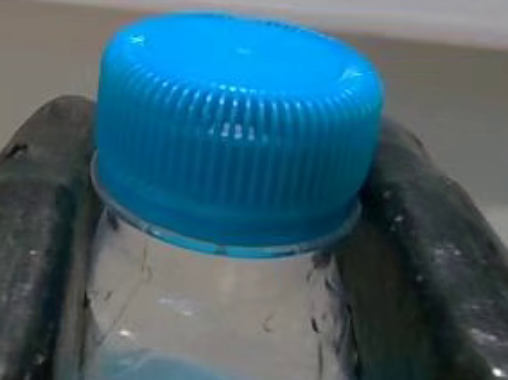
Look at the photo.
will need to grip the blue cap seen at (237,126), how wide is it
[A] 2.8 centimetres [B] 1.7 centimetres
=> [A]
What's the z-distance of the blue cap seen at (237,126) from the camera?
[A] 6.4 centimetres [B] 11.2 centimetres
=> [A]
